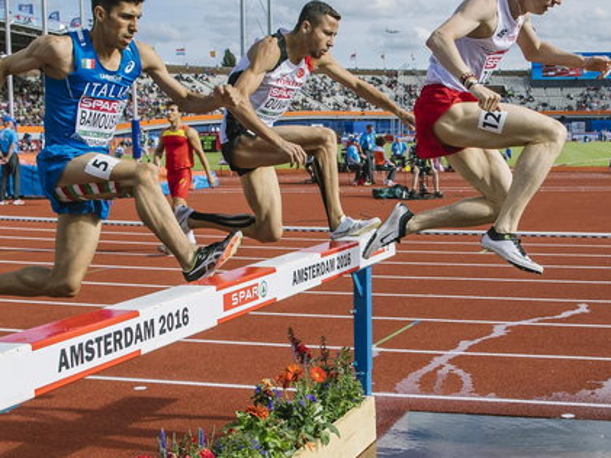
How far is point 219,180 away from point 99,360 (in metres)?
29.4

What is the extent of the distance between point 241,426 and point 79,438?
1.41 metres

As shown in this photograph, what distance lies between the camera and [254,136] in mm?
5504

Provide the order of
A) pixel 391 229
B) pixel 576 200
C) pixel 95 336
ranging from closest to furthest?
pixel 95 336
pixel 391 229
pixel 576 200

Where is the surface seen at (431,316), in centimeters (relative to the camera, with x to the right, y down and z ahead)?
(124, 87, 949)

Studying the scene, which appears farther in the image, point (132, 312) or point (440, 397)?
point (440, 397)

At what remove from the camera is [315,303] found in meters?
10.3

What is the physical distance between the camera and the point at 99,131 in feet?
15.3

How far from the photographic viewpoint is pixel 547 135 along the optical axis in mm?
4975

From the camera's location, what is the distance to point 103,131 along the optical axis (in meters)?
4.70

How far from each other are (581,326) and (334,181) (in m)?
4.15

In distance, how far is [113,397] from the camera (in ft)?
21.8

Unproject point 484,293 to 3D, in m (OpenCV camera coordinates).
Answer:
(1.98, 0.72, 10.76)

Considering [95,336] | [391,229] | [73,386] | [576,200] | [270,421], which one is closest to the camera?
[95,336]

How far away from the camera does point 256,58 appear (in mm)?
5292

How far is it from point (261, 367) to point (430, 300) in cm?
333

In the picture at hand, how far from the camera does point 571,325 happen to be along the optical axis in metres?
8.95

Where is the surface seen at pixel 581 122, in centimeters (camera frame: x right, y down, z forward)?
(2177, -841, 7727)

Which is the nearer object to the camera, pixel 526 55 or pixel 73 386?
pixel 526 55

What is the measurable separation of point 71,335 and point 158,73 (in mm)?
2260

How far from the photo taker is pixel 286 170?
39206 mm

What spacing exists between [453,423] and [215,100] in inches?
104

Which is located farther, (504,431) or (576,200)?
(576,200)
